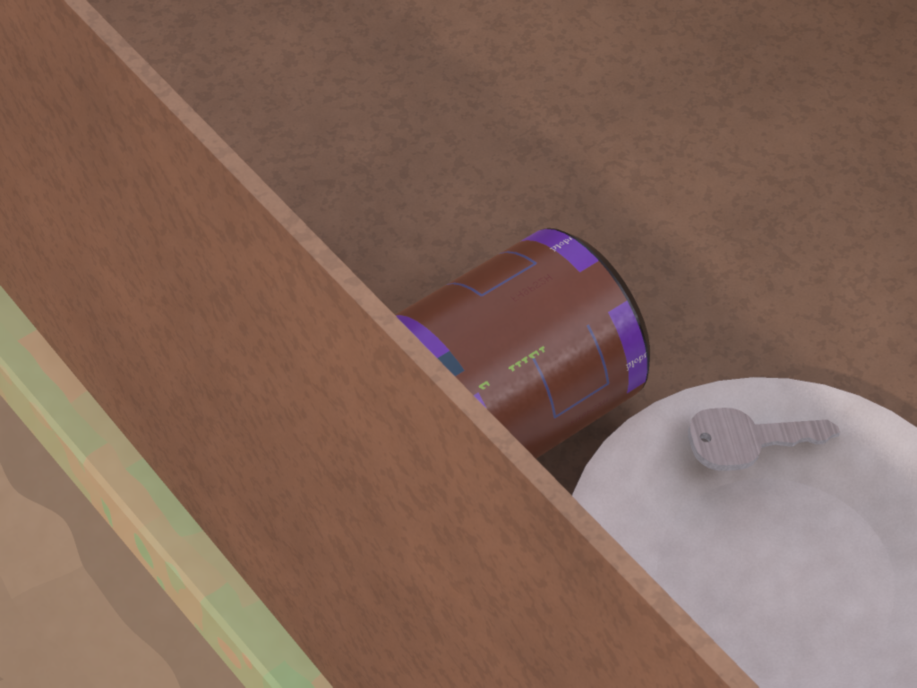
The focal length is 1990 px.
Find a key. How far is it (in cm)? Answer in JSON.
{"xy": [747, 437], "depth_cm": 67.3}
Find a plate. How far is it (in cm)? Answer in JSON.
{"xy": [775, 531], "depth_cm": 67.0}
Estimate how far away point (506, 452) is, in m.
0.43
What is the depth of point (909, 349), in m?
0.72
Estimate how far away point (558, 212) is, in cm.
76.7
